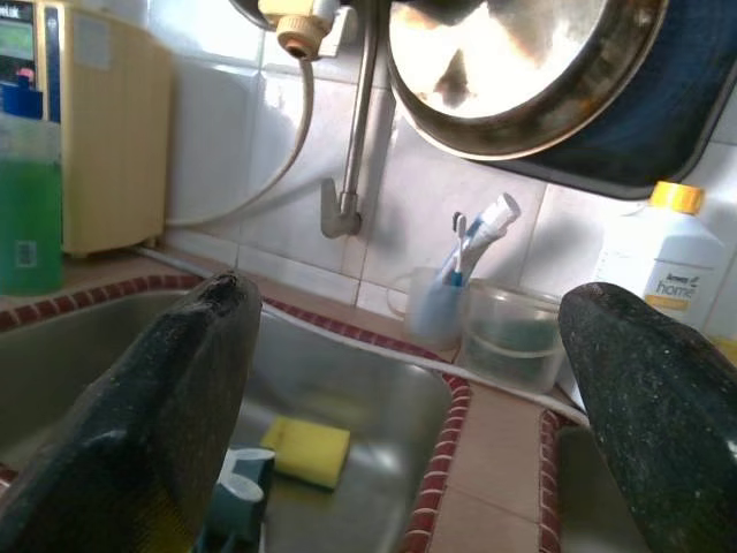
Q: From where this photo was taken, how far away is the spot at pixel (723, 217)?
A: 46.2 centimetres
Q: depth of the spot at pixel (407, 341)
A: 54.3 centimetres
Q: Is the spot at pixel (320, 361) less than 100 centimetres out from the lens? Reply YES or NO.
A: YES
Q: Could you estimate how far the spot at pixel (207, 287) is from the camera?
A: 8.7 centimetres
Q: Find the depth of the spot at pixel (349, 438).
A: 54.9 centimetres
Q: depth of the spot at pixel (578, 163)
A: 46.0 centimetres
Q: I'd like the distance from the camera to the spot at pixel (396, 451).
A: 51.8 centimetres
